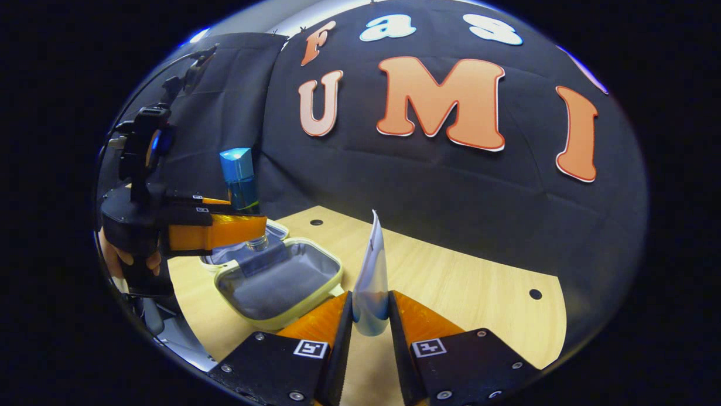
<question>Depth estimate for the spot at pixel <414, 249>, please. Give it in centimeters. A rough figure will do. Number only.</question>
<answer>59</answer>
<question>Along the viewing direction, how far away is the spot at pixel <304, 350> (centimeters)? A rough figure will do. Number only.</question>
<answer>6</answer>
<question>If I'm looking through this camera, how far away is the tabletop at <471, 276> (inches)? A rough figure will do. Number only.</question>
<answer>17</answer>
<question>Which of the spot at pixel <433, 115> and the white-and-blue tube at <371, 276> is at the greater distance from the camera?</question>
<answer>spot at pixel <433, 115></answer>
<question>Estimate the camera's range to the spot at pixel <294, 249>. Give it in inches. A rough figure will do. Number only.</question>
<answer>19</answer>
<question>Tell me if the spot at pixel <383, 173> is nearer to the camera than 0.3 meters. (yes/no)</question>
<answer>no</answer>
